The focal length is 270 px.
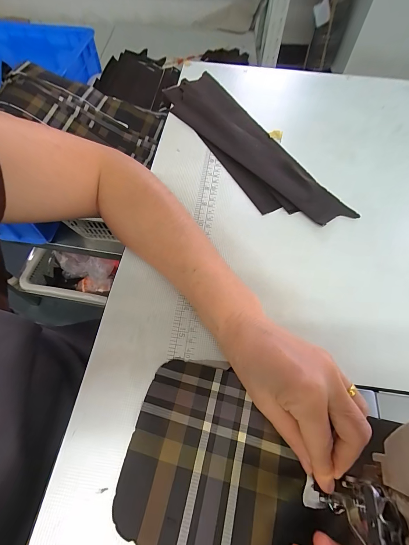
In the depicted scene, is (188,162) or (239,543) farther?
(188,162)

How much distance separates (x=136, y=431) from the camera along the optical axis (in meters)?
0.204

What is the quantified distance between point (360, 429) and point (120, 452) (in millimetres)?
167

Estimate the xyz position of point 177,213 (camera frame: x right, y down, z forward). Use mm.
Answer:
(-25, -54, 245)

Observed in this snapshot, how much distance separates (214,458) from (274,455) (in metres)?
0.044

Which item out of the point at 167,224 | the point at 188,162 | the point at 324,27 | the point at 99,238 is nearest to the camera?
the point at 167,224

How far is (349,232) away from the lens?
12.04 inches

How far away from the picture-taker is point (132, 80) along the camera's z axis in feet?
2.171

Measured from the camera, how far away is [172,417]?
0.208 m

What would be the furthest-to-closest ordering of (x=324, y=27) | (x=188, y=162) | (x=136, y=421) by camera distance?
1. (x=324, y=27)
2. (x=188, y=162)
3. (x=136, y=421)

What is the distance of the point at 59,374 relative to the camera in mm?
331

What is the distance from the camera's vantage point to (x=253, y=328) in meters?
0.199

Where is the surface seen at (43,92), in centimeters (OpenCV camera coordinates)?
(-26.7, -29.8, 44.1)

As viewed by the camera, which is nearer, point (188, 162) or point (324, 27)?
point (188, 162)

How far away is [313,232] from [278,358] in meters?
0.171

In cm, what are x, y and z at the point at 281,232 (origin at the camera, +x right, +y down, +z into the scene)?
(8.5, -4.5, 29.5)

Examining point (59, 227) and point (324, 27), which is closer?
point (59, 227)

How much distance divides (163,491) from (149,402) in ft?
0.190

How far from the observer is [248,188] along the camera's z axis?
32.3 centimetres

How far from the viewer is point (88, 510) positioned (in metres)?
0.181

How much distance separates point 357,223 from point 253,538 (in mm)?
304

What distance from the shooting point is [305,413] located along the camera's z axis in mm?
162

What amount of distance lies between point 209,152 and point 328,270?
21.5 cm
